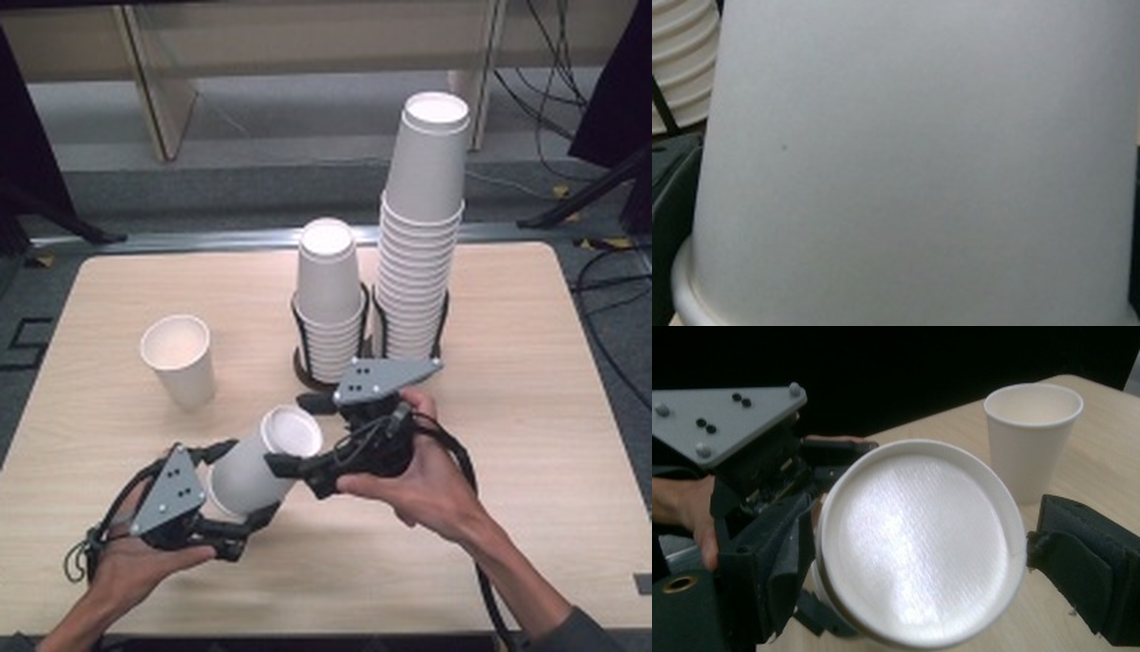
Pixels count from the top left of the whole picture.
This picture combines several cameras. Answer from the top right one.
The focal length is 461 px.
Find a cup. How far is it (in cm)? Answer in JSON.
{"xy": [921, 100], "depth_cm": 5.5}
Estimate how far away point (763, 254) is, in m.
0.06
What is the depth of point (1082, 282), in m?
0.06
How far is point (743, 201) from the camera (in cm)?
6.4
